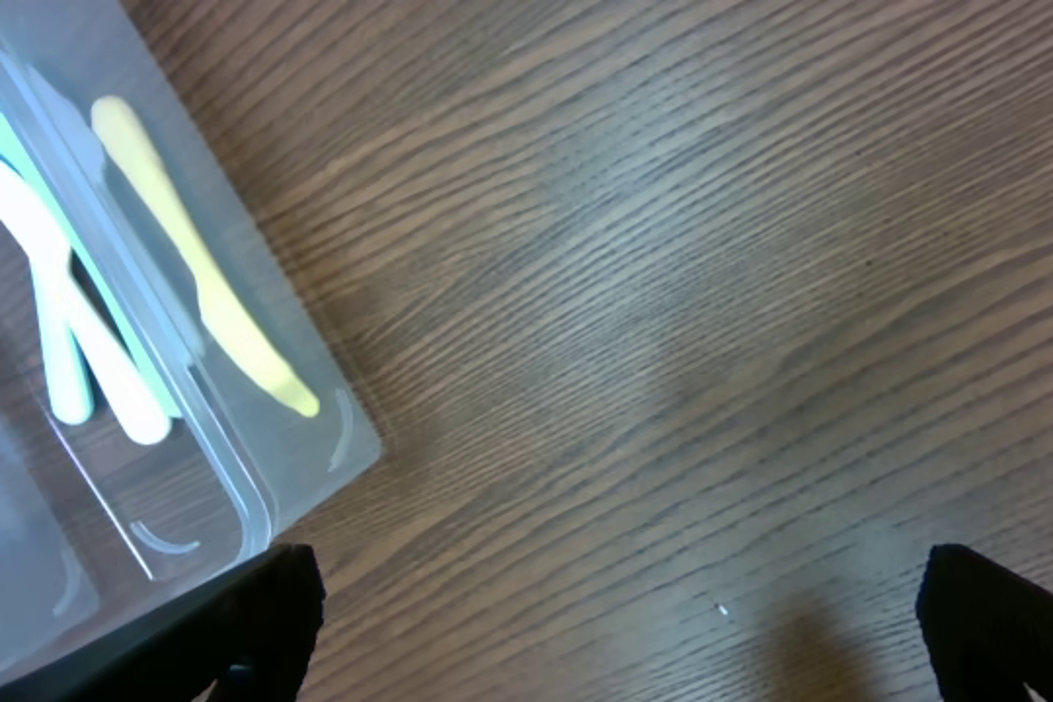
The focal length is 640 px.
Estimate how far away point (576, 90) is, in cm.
26.1
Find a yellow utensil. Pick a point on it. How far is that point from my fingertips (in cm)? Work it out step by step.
Where the fingertips would meet: pixel (609, 581), depth ≈ 9.5 cm
Yellow utensil: pixel (236, 332), depth ≈ 28.9 cm
Ahead = object depth − fingertip depth = 28.9 − 9.5 = 19.4 cm
Right of the fingertips ≈ -17.1 cm
Down from the fingertips ≈ -4.2 cm
Distance = √(ahead² + right² + down²) = √(19.4² + (-17.1)² + (-4.2)²) = 26.2 cm
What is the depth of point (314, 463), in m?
0.30
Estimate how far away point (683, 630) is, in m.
0.28
